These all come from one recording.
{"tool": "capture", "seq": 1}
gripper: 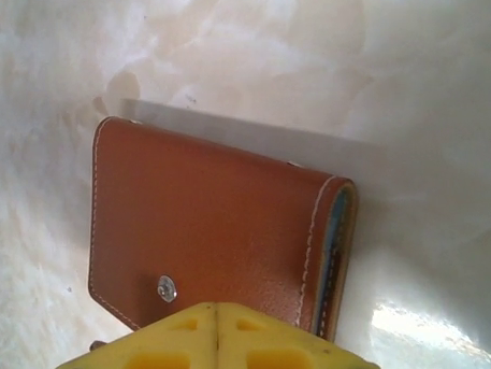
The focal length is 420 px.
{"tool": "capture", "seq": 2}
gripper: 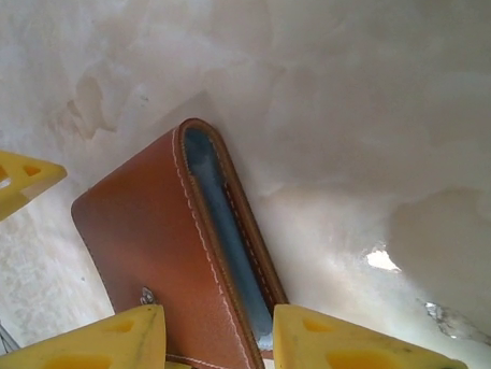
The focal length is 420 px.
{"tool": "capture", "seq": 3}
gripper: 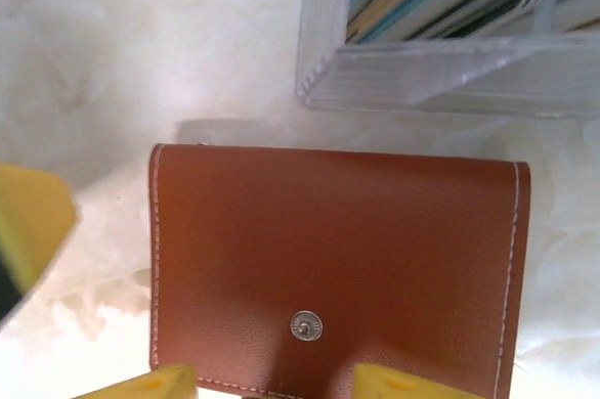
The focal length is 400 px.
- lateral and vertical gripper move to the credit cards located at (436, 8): 2.8 cm right; 7.7 cm up
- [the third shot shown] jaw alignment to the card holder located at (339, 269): 1.7 cm right; 1.7 cm up
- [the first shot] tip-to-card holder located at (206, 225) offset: 0.3 cm left; 0.5 cm up; 3.2 cm forward
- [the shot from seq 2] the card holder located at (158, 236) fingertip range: 4.7 cm
